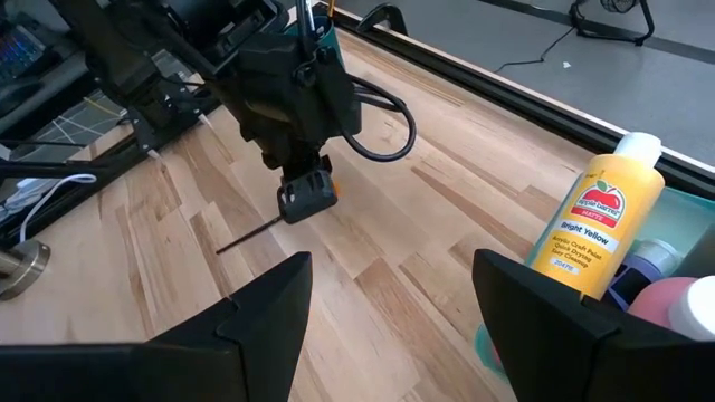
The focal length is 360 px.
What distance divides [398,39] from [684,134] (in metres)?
1.28

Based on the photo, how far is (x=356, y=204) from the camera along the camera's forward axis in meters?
0.43

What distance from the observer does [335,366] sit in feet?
1.09

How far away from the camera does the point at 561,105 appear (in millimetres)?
410

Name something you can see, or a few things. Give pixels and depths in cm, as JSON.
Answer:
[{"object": "yellow bottle", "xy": [592, 218], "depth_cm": 24.5}]

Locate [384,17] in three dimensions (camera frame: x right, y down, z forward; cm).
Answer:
(3.5, -31.6, 62.2)

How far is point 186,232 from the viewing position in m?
0.50

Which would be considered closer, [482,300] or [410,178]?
[482,300]

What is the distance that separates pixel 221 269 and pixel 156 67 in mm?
387

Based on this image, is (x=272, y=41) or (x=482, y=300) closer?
(x=482, y=300)

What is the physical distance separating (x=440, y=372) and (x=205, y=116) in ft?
1.90

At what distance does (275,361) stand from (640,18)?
7.183 feet

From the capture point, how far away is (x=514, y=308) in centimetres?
8.2

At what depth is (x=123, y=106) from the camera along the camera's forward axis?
0.60 metres

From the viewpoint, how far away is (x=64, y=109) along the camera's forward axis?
87.6 centimetres

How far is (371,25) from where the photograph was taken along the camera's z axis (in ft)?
2.04

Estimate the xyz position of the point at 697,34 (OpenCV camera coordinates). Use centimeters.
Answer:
(140.6, -70.3, 151.9)

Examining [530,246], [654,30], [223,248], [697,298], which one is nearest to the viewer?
[697,298]
